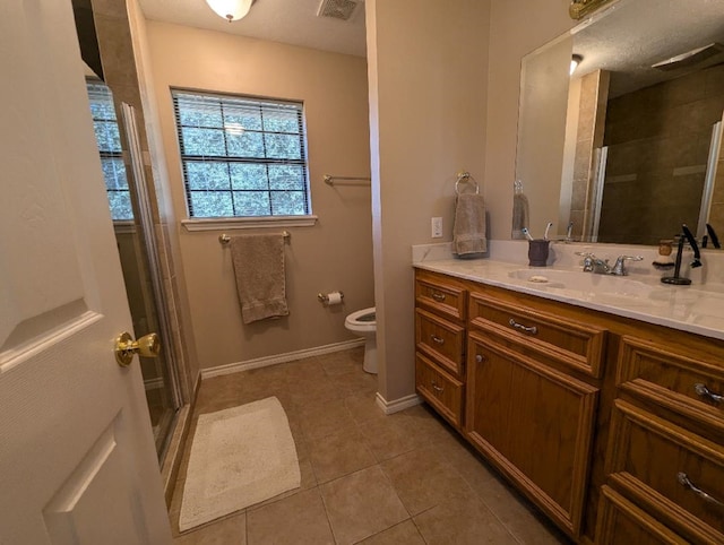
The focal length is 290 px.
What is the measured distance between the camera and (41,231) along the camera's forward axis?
0.40m

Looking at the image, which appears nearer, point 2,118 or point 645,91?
point 2,118

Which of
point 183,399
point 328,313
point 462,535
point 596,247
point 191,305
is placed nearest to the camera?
point 462,535

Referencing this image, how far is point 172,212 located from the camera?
6.71ft

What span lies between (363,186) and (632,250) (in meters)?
1.92

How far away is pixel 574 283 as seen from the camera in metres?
1.33

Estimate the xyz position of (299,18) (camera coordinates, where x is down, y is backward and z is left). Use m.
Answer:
(-1.69, -1.95, 0.42)

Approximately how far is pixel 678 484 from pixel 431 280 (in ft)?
3.52

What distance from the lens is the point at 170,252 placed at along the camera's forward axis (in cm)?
186

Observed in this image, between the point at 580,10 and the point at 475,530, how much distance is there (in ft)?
7.33

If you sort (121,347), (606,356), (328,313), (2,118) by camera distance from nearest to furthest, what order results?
(2,118)
(121,347)
(606,356)
(328,313)

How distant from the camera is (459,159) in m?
1.78

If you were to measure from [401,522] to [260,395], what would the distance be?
4.15 feet

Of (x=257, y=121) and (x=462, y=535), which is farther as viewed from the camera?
(x=257, y=121)

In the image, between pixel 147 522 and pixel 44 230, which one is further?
pixel 147 522

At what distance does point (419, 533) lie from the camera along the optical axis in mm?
1136

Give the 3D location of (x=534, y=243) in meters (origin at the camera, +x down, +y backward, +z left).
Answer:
(-0.15, -1.50, -0.88)

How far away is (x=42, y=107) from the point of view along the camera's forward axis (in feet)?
1.41

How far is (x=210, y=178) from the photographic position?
2229 millimetres

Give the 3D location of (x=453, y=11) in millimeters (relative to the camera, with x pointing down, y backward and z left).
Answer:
(-1434, -1616, -501)

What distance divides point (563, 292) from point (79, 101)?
1318 millimetres

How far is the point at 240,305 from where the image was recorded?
2379 mm

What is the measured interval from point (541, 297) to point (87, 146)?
1264mm
